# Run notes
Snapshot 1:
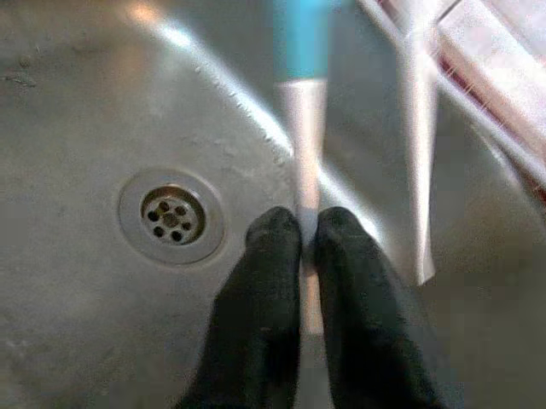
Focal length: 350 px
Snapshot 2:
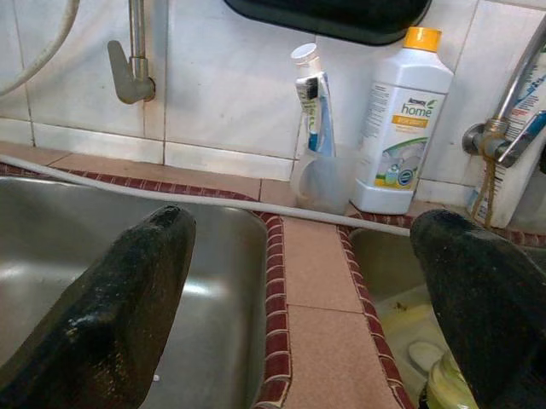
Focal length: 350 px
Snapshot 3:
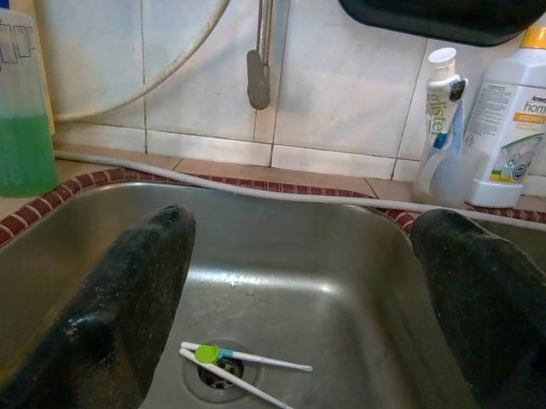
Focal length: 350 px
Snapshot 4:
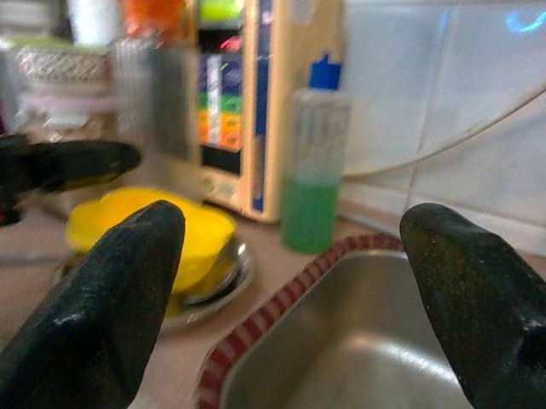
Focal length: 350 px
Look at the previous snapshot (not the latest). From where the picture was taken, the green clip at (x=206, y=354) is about 39 cm away.
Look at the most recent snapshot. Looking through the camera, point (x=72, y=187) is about 21 cm away.
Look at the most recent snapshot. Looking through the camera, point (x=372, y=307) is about 44 cm away.
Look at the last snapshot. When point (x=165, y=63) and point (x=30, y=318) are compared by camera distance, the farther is point (x=165, y=63).
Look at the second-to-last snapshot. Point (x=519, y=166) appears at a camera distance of 46 cm.
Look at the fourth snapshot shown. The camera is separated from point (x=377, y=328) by 45 cm.
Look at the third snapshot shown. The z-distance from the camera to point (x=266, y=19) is 43 cm.
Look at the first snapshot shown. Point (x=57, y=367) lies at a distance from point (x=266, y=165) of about 23 cm.
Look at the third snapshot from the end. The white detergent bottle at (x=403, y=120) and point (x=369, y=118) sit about 5 cm from each other.
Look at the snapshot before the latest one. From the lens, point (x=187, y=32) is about 46 cm away.
